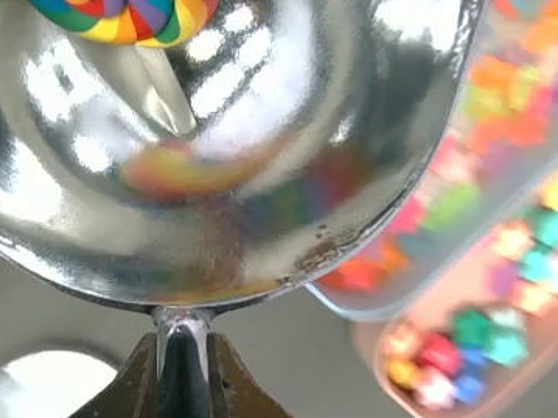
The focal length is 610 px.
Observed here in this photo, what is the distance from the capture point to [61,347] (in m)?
0.307

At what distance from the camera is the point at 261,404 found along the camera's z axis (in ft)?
0.321

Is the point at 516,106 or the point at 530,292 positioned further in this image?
the point at 530,292

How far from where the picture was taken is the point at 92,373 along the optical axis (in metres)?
0.310

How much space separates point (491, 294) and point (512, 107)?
11.4 cm

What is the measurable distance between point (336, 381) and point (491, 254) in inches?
4.62

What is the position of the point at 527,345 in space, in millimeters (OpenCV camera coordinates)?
(146, 82, 373)

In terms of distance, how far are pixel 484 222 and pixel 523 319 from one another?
0.323 feet

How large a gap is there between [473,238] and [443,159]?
0.043 metres

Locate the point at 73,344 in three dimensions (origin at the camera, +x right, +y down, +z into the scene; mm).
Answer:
(-109, 72, 309)

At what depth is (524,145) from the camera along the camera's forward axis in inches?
13.04

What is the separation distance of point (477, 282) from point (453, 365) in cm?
5.2

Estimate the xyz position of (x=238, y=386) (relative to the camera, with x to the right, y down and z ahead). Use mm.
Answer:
(-7, 32, 106)

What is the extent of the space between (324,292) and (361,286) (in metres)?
0.026

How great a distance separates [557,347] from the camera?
366 mm

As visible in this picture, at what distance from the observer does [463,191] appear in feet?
1.081

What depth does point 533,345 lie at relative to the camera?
14.63 inches

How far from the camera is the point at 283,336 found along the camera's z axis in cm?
35.0

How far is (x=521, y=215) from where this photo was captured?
35.5 cm

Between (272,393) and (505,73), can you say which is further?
(272,393)

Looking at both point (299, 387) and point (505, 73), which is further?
point (299, 387)
